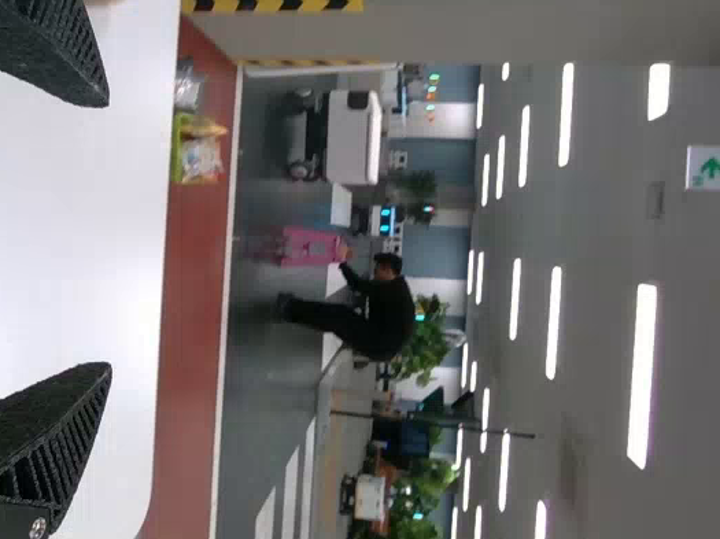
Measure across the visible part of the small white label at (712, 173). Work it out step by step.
Actual span ≈ 21.6 cm
Opposite edges: (712, 189), (714, 147)
Apparent span = √((714 - 712)² + (189 - 147)²) = 42 px
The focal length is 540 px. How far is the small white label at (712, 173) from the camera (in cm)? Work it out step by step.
Depth = focal length × actual span / apparent span = 540 × 21.6 / 42 = 277.7 cm
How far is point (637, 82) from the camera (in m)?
4.168
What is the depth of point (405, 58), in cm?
274.7
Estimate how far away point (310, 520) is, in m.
6.251
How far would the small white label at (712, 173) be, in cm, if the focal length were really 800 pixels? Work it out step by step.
Depth = focal length × actual span / apparent span = 800 × 21.6 / 42 = 411.4 cm
